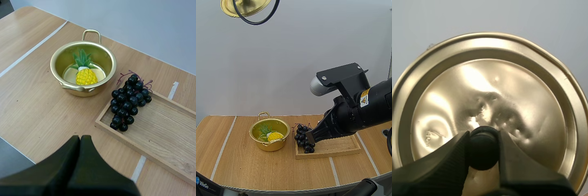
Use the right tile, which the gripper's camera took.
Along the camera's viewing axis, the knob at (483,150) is 111 millimeters out.
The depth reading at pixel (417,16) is 319 millimeters.
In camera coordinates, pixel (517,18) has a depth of 323 millimeters.
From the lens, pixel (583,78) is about 363 millimeters away.
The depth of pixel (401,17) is 317 millimeters.
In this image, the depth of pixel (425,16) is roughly 320 millimeters.
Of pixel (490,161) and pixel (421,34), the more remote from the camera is pixel (421,34).
